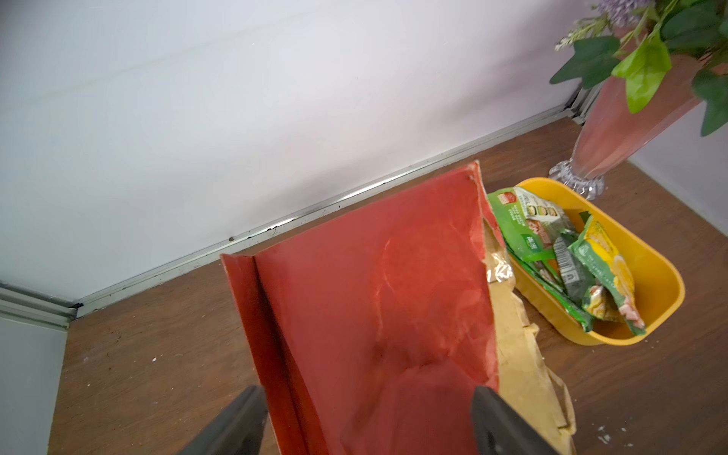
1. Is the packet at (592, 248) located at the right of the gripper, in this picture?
Yes.
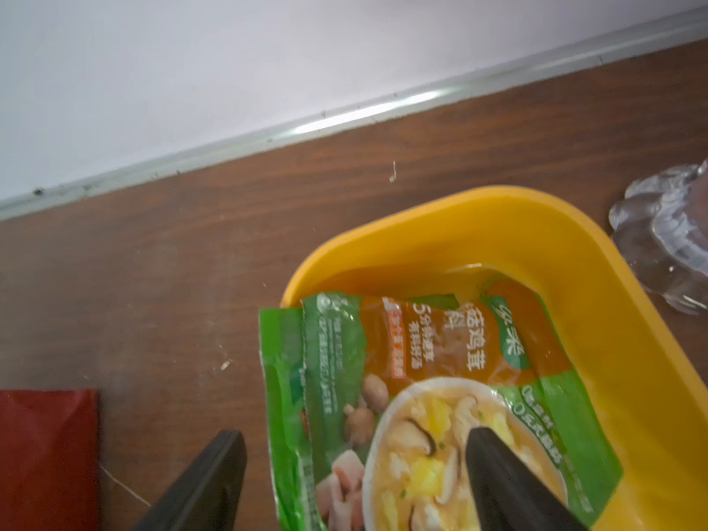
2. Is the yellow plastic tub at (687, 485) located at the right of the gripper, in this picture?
Yes.
